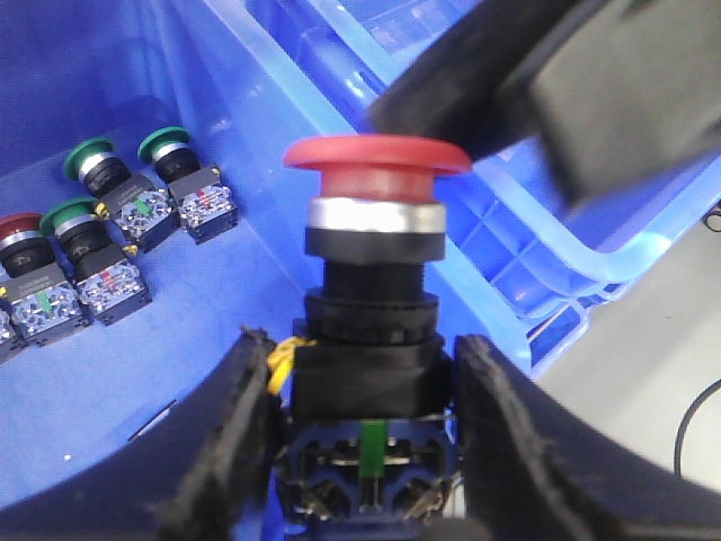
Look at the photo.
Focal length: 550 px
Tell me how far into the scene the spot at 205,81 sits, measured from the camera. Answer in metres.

0.334 m

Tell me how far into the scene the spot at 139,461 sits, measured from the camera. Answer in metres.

0.068 m

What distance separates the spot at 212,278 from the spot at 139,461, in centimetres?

32.4 cm

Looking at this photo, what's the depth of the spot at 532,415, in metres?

0.080 m

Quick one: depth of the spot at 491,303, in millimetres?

236 mm

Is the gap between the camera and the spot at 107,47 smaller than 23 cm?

No

